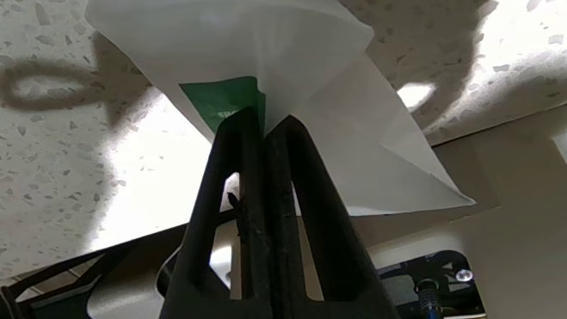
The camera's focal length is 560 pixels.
The spot at pixel [126, 21] has a depth from the camera of 0.13 m.
Of the spot at pixel [506, 303] and the spot at pixel [528, 145], the one in front from the camera's view is the spot at pixel [506, 303].
Of the pair the spot at pixel [55, 199] and the spot at pixel [545, 161], the one farther out is the spot at pixel [545, 161].
The distance from the camera to the spot at pixel [466, 90] comes out to 0.16 m.
In this image, the depth of the spot at pixel [530, 229] is roughly 0.23 m.
Going straight from the spot at pixel [545, 161] to the spot at pixel [466, 90] covers 0.10 m.
